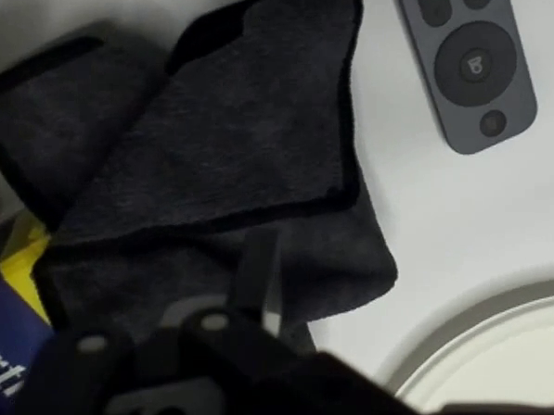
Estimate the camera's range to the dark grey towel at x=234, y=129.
Roughly 26.2 centimeters

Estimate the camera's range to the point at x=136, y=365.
Roughly 11.3 centimeters

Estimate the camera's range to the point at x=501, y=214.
Roughly 34.4 centimeters

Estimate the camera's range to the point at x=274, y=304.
Roughly 14.7 centimeters

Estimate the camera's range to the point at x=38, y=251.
Roughly 26.7 centimeters

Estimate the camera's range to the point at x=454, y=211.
Roughly 33.9 centimeters

